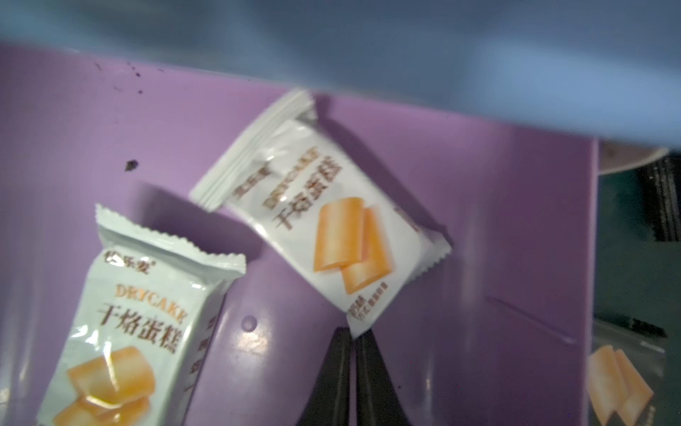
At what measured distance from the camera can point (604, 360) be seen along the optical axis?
10.4cm

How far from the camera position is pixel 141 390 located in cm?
8.5

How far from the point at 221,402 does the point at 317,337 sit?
0.05 m

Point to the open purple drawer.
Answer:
[479, 222]

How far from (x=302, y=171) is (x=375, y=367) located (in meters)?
0.07

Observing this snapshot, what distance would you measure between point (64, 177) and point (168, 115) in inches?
1.91

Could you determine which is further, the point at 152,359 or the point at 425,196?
the point at 425,196

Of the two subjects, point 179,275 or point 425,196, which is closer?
point 179,275

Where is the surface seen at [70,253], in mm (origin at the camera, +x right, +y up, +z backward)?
(-114, -16, -100)

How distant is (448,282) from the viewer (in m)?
0.12

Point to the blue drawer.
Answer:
(369, 55)

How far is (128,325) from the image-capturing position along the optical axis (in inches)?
3.39

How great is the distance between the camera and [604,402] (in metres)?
0.10

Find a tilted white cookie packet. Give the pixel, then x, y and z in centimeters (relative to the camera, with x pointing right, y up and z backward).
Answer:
[324,236], at (-0.7, -1.0, -9.7)

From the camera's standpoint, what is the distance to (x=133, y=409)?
8.4 cm

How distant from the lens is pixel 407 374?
0.360 feet

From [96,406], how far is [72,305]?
42 millimetres

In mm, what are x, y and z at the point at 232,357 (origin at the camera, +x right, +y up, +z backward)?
(-48, -59, -104)

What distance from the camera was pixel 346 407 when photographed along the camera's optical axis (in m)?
0.06
